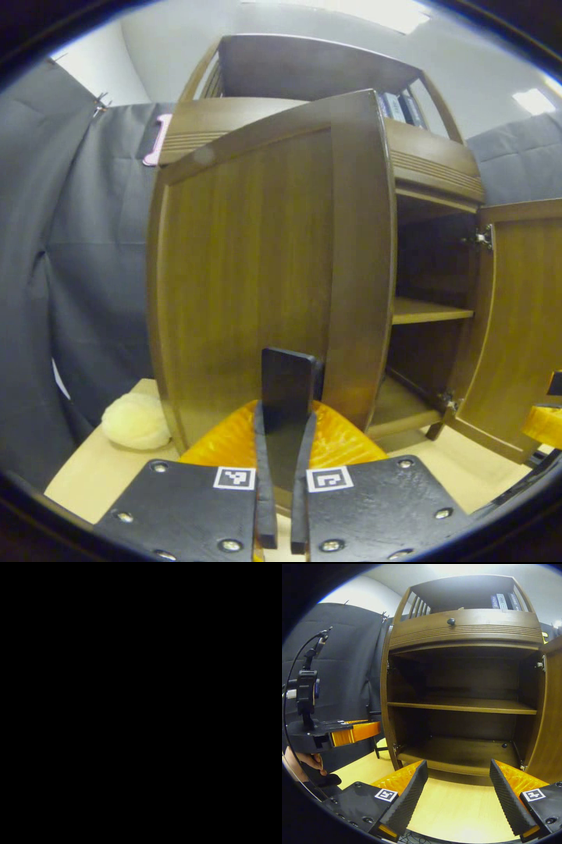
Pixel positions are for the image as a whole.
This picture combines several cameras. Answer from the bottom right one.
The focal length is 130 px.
What depth would a depth sensor at the camera report for pixel (482, 753) in m? Return JSON.
=> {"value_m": 0.498}
nearer the camera? the brown wooden shoe cabinet at (462, 630) or pixel (428, 634)
Return JSON.
=> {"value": "brown wooden shoe cabinet at (462, 630)"}
Pixel (523, 653) vs the bottom shelf at (458, 753): is the first one farther from the camera? Return JSON.
=> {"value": false}
How distant is the brown wooden shoe cabinet at (462, 630) from pixel (482, 753) in m? Return JSON.
=> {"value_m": 0.566}
What distance is pixel (437, 736) from the camera at in m? Return JSON.
=> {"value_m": 0.759}
distance from camera to pixel (467, 637) in m? Return JSON.
=> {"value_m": 0.307}
Depth order question: does pixel (437, 748) come after pixel (383, 696) going away from the camera? Return JSON.
=> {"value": true}
